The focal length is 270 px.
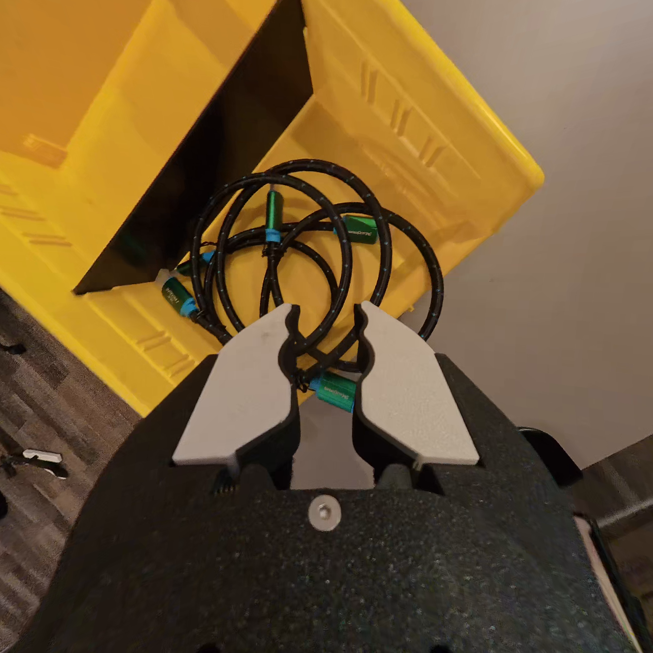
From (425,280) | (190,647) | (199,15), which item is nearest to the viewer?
(190,647)

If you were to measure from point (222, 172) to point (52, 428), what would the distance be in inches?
97.20

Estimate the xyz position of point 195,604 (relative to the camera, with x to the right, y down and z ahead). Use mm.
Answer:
(-19, 40, 40)

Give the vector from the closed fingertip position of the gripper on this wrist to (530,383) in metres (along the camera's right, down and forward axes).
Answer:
(0.164, 0.056, 0.076)

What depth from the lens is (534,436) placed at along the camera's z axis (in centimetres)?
22.4

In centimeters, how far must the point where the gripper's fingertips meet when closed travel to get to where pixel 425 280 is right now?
6.8

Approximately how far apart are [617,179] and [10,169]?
0.420 m

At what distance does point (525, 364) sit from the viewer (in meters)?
0.217

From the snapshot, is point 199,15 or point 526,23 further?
point 199,15

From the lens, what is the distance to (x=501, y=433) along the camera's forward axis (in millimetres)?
68

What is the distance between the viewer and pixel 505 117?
0.186m

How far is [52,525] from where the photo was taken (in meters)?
1.991

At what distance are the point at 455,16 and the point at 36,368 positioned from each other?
246.0cm

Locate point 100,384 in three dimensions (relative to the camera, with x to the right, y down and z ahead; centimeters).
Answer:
(-135.9, 34.7, 165.0)

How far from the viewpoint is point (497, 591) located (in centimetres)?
4.1

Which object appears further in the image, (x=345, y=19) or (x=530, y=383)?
(x=530, y=383)

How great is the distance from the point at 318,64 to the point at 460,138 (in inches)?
4.10

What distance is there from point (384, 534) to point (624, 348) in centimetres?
26.5

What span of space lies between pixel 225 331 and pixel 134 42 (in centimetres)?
22.6

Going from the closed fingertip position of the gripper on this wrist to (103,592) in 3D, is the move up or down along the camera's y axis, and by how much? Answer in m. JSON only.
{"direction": "down", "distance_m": 0.049}

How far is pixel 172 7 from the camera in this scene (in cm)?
19.6

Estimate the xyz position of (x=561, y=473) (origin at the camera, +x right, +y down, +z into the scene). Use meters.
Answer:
(0.193, 0.120, 0.225)

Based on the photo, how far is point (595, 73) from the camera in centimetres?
17.5

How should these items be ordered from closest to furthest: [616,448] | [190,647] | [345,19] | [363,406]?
[190,647] < [363,406] < [345,19] < [616,448]

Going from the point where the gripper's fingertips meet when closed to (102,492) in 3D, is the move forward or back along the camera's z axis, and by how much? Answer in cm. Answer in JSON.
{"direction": "back", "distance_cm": 8.8}

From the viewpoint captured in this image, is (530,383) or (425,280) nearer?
(425,280)

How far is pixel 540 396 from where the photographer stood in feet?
0.723
